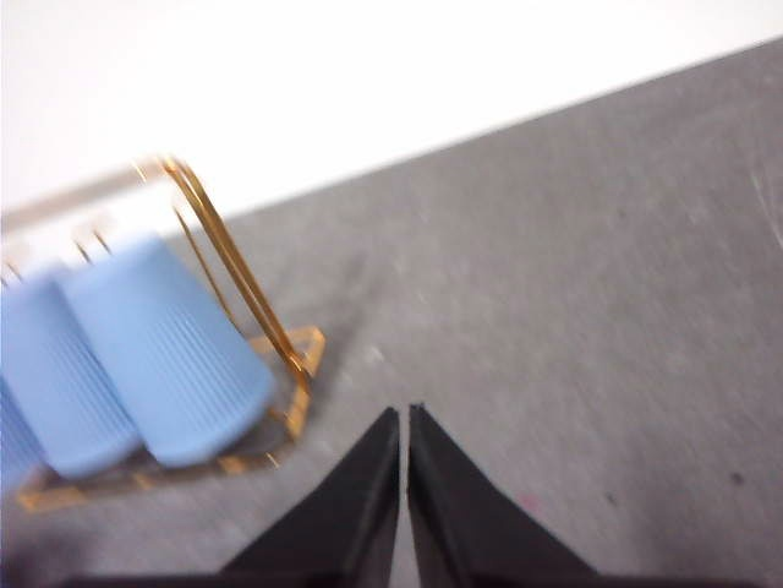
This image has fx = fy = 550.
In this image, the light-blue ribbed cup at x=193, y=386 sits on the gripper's left.
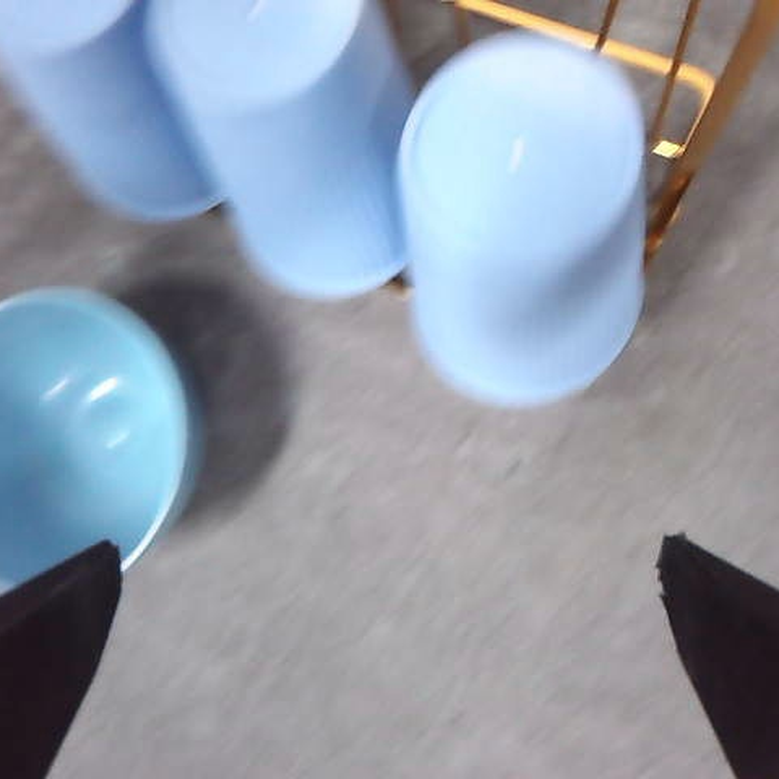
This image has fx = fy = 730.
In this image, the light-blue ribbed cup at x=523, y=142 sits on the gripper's right.
